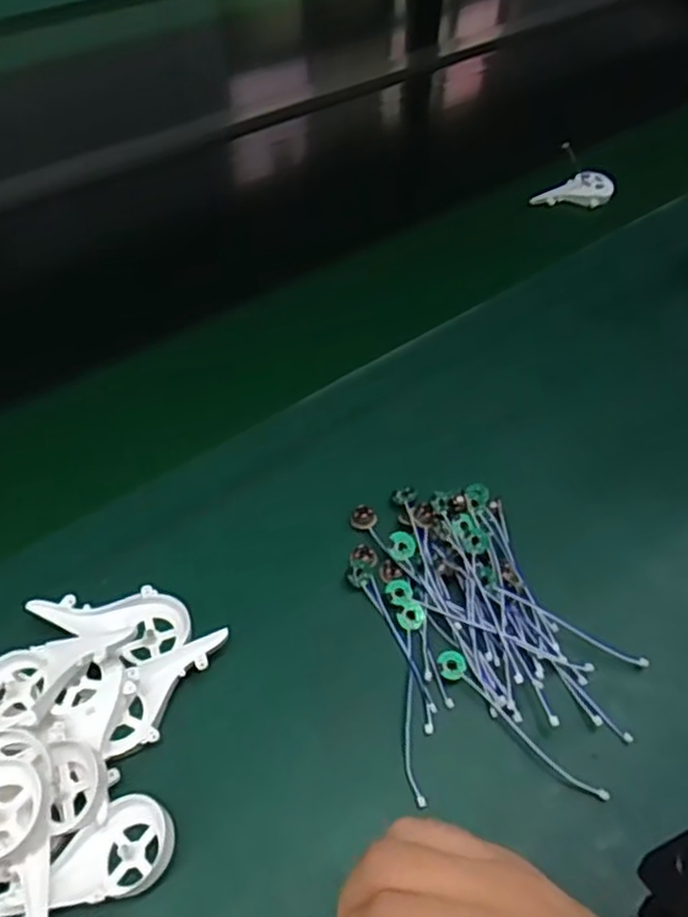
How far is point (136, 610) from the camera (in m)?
0.429
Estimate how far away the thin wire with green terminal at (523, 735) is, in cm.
41.0
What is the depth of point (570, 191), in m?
0.780
